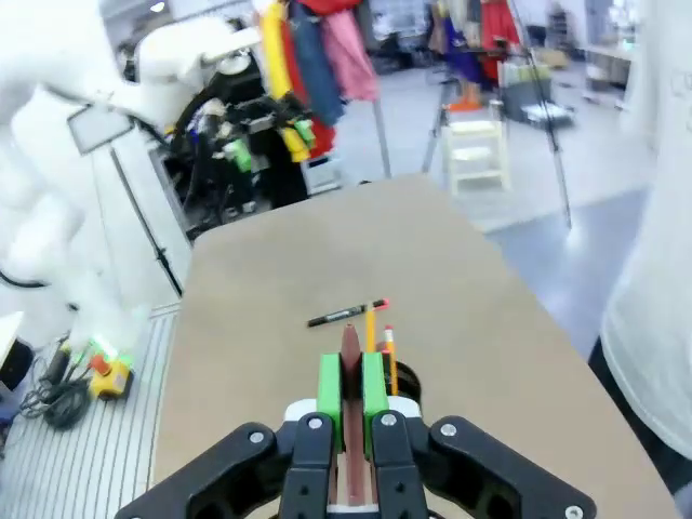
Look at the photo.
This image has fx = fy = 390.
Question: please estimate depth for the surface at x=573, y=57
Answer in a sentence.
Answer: Relative to the camera, the surface at x=573, y=57 sits at a depth of 5.59 meters.

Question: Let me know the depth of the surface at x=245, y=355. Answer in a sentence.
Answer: The camera sees the surface at x=245, y=355 at a depth of 0.59 meters.

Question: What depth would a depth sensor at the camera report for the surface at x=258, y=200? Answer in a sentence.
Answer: The surface at x=258, y=200 has a depth from the camera of 3.28 meters.

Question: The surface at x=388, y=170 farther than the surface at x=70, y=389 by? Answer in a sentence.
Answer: Taking the surface at x=70, y=389 as the reference, the surface at x=388, y=170 is farther away by 2.48 meters.

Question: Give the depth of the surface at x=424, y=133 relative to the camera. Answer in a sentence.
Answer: The camera depth at the surface at x=424, y=133 is 3.81 meters.

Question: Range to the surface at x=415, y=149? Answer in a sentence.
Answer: The distance from the camera to the surface at x=415, y=149 is 3.50 meters.

